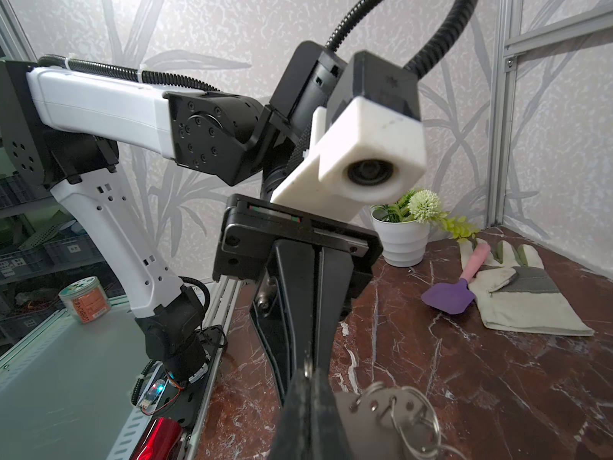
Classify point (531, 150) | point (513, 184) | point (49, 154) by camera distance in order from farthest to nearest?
point (513, 184)
point (531, 150)
point (49, 154)

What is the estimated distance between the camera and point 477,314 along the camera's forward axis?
44.5 centimetres

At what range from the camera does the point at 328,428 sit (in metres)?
0.065

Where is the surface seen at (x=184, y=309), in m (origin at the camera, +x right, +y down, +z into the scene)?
(-0.191, 0.116, 0.405)

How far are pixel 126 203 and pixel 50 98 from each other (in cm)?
13.7

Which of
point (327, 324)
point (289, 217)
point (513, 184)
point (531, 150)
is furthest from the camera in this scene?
point (513, 184)

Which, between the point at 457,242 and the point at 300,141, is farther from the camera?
the point at 457,242

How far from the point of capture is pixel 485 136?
67.5 cm

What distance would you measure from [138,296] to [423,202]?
51.5 cm

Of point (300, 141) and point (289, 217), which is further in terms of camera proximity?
point (300, 141)

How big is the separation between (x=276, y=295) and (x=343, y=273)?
0.144ft

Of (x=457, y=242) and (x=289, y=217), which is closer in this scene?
(x=289, y=217)

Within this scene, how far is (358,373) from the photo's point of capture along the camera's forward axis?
396 millimetres

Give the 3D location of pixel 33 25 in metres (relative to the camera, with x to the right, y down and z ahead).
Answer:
(-0.558, -0.393, 0.533)

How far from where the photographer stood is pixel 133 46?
1.830ft

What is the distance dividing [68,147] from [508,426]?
58.7 centimetres

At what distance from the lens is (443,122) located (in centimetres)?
65.6

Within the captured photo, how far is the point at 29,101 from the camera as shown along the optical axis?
0.255 m

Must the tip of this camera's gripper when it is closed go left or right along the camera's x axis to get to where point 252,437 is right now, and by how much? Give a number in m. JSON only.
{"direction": "left", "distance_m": 0.071}

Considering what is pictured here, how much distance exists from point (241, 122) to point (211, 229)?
21.50 inches

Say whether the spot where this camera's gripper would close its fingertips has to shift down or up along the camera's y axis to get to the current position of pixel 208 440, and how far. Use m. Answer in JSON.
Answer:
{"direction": "down", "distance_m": 0.219}

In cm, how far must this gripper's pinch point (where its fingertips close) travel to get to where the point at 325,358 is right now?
2.6

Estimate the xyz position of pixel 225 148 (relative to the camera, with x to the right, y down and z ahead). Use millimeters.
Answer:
(-65, -61, 208)

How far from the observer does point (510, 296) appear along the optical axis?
0.457m

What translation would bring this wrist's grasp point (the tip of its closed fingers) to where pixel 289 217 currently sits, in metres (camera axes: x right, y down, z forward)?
(-0.009, -0.058, 0.058)

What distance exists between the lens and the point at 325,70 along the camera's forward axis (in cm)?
17.6

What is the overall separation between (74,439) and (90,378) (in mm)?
127
